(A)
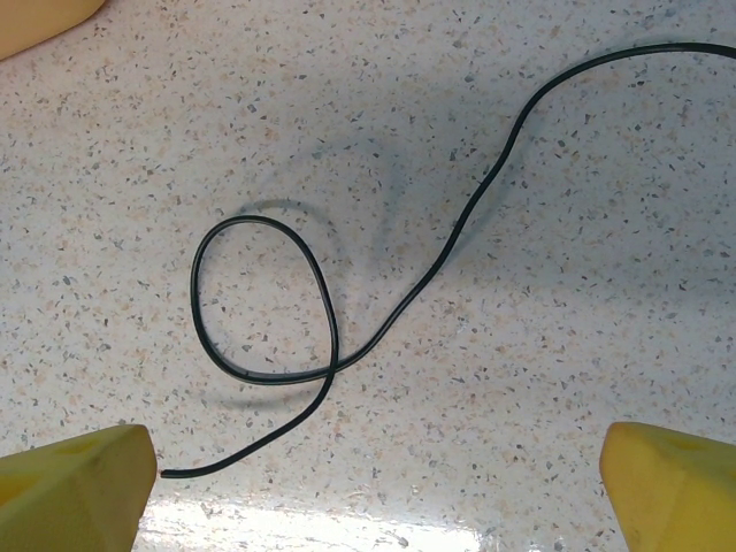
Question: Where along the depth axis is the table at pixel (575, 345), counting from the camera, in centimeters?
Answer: about 19.3 centimetres

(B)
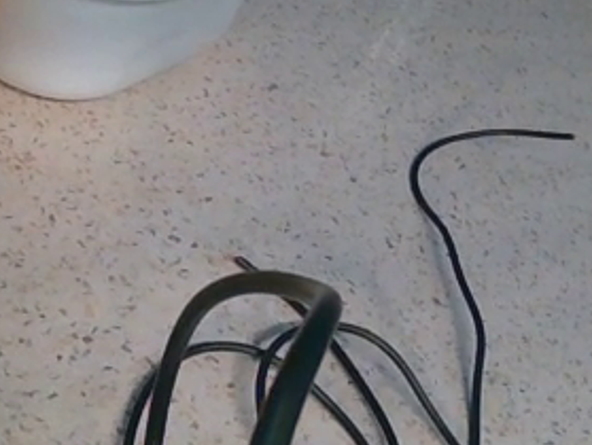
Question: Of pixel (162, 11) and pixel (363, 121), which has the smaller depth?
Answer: pixel (162, 11)

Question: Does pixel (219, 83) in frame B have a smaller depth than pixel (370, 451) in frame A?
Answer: no

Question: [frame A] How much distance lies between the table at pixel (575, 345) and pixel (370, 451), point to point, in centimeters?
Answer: about 10.0 centimetres

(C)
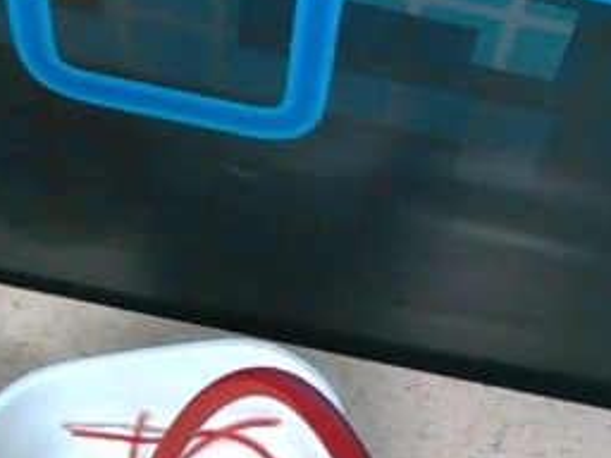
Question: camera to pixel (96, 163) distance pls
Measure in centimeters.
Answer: about 45.3 centimetres

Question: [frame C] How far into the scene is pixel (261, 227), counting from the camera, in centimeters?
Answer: about 46.6 centimetres

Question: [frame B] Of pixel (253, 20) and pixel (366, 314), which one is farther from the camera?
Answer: pixel (253, 20)

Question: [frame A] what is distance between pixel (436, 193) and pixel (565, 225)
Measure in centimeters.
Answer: about 5.8 centimetres

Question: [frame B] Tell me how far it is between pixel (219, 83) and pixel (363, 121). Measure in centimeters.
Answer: about 7.4 centimetres

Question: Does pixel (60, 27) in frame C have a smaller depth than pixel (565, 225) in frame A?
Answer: no

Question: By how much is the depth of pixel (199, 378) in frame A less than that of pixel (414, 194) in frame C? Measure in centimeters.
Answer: 22.0 centimetres

